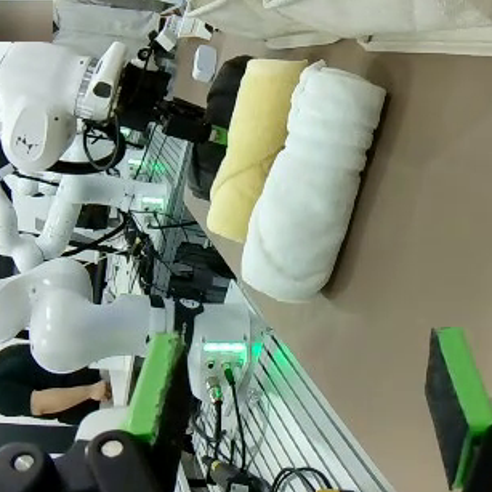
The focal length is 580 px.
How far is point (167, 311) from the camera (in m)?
1.00
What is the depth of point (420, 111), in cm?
46.4
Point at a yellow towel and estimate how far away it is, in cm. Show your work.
Location: (257, 133)
Opposite edges: (226, 238), (277, 61)
Size in pixels = sqrt((277 - 226)^2 + (238 - 61)^2) = 184 px
Physical size ≈ 21.0 cm
Distance from the camera = focal length * physical size / size in pixels = 580 * 21.0 / 184 = 66.2 cm
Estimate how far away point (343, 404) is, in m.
0.47
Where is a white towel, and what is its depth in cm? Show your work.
Location: (300, 221)
Opposite edges: (273, 297), (349, 75)
Size in pixels = sqrt((349 - 273)^2 + (297 - 75)^2) = 235 px
Physical size ≈ 20.4 cm
Distance from the camera = focal length * physical size / size in pixels = 580 * 20.4 / 235 = 50.3 cm
